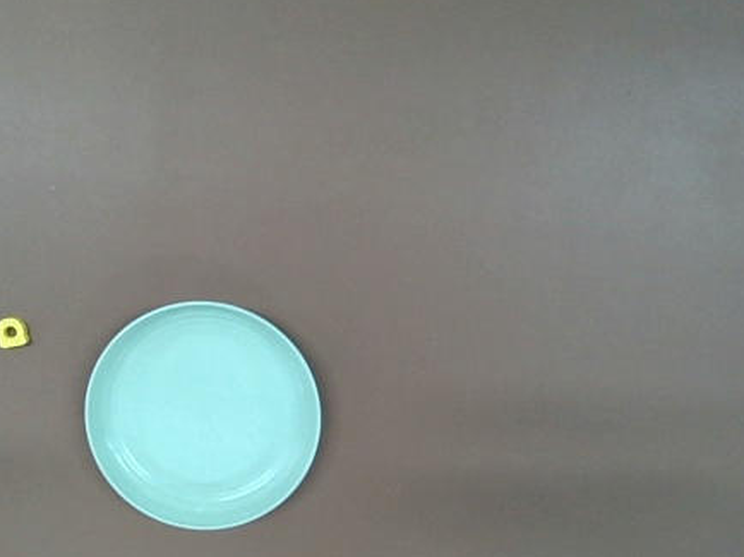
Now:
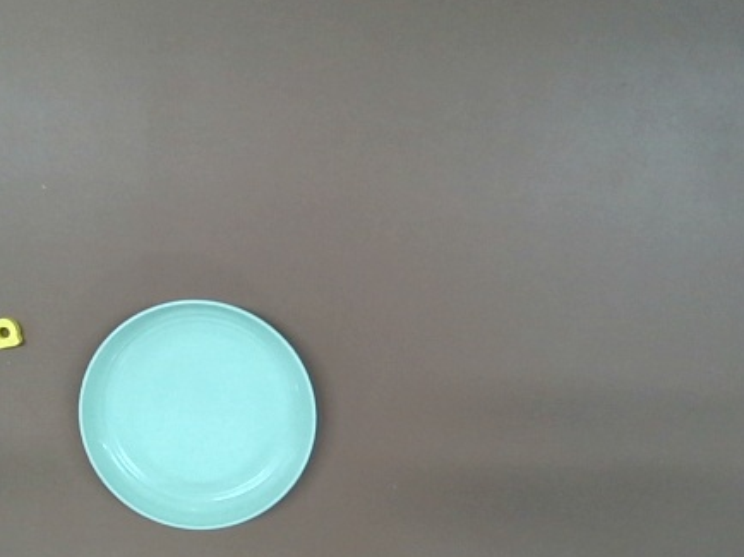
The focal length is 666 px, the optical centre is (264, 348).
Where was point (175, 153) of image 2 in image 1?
[184, 155]
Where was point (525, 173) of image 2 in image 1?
[530, 179]
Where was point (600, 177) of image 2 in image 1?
[605, 183]
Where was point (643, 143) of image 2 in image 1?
[647, 150]
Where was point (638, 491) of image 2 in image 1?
[640, 495]
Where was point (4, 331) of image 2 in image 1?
[11, 331]
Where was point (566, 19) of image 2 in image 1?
[572, 27]
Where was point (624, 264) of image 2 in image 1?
[628, 270]
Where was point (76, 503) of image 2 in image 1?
[80, 502]
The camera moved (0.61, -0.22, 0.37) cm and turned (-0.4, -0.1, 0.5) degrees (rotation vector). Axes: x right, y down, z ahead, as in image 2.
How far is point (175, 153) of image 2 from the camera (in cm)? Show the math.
In image 1: (184, 155)
Lens distortion: small
Corrected for the turn = (184, 155) rotated by (0.4, 0.1, -0.5) degrees = (183, 151)
Parallax in x = 183 - 175 = 8 px, too small to triangulate
Depth by eye ≈ 54.0 cm
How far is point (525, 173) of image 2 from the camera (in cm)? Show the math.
In image 1: (530, 179)
Lens distortion: small
Corrected for the turn = (530, 179) rotated by (0.4, 0.1, -0.5) degrees = (530, 172)
Parallax in x = 530 - 525 = 5 px, too small to triangulate
Depth by eye ≈ 53.3 cm
